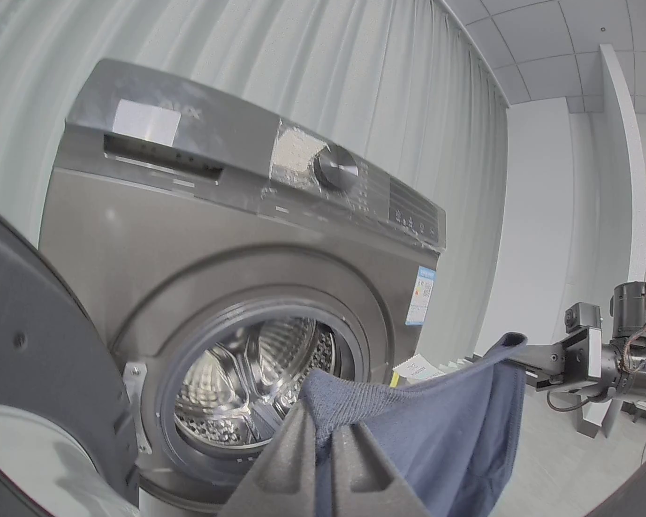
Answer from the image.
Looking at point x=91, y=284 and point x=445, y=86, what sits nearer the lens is point x=91, y=284.
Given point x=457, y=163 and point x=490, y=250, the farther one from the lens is point x=490, y=250.
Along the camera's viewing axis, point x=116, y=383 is 14.8cm out.
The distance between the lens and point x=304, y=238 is 29.0cm.
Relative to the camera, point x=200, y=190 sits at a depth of 21.9cm.
